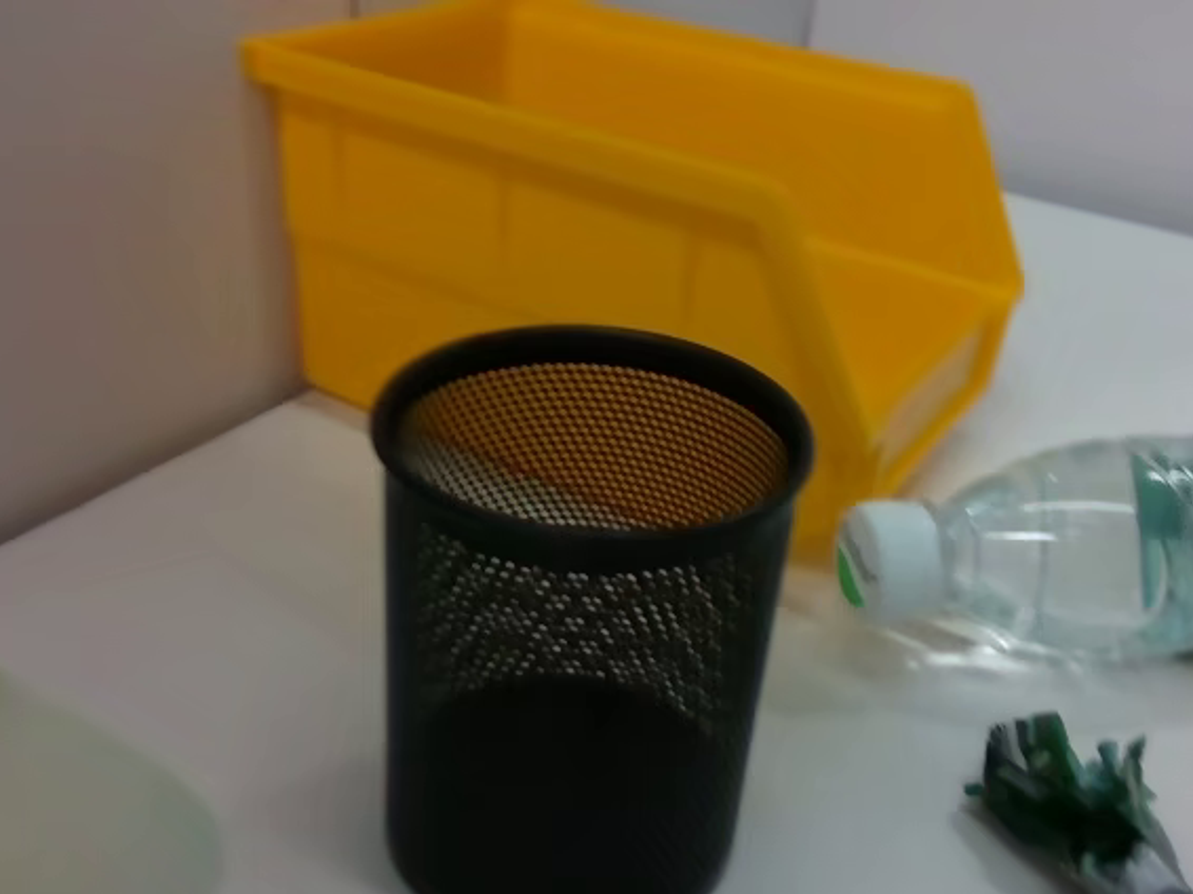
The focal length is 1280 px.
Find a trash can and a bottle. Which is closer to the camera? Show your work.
Trash can: at (593, 483), depth ≈ 29.4 cm
Bottle: at (1122, 549), depth ≈ 33.1 cm
Compare the depths: 29.4 < 33.1
Answer: trash can
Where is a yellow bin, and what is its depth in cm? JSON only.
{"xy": [504, 163], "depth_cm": 36.3}
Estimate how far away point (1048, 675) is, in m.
0.354
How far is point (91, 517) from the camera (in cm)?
38.4
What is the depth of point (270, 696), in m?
0.322
